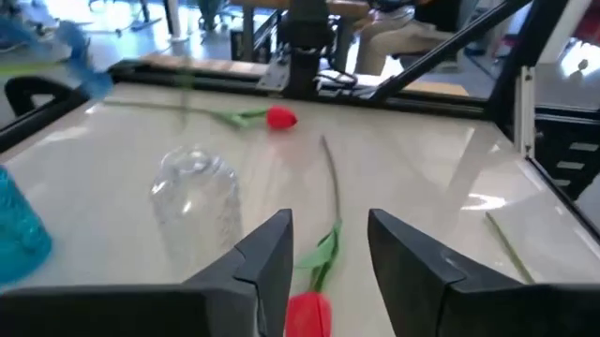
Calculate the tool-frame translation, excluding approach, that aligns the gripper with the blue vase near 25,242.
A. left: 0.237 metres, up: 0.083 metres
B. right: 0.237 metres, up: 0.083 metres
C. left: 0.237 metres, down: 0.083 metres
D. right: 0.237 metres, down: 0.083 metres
C.
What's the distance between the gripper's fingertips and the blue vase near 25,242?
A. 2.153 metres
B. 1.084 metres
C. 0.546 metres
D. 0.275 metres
D.
